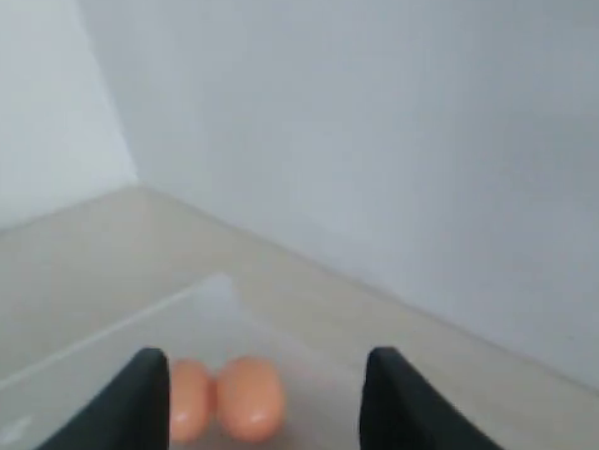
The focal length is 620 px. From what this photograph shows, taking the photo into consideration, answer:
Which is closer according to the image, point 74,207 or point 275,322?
point 275,322

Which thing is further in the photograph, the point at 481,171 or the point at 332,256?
the point at 332,256

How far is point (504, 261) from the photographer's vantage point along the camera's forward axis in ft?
1.320

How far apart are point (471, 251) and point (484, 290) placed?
2.9 centimetres

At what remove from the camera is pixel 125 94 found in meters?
0.834

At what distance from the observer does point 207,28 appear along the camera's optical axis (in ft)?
1.925

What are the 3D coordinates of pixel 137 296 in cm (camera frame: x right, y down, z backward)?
(-16.7, 7.4, -62.9)

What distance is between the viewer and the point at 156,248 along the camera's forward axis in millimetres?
752

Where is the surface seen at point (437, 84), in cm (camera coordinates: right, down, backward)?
(8.6, -8.7, -39.0)

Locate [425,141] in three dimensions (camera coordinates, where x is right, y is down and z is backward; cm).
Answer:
(8.4, -5.6, -41.6)

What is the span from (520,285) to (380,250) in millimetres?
130

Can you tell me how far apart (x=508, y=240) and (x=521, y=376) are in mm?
95

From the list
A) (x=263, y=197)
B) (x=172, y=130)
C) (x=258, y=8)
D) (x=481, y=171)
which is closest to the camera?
(x=481, y=171)

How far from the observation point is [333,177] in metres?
0.515

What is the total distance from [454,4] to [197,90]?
0.358 meters

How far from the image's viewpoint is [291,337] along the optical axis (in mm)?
502

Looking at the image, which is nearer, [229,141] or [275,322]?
[275,322]

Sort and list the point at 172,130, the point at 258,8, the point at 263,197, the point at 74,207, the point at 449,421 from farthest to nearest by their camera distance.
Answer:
the point at 74,207
the point at 172,130
the point at 263,197
the point at 258,8
the point at 449,421

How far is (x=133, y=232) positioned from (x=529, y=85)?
0.598 metres

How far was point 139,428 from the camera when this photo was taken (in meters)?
0.090

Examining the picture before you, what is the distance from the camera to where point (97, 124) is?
0.932 metres

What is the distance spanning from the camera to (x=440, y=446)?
0.083 metres

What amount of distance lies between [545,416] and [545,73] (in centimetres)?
20.1
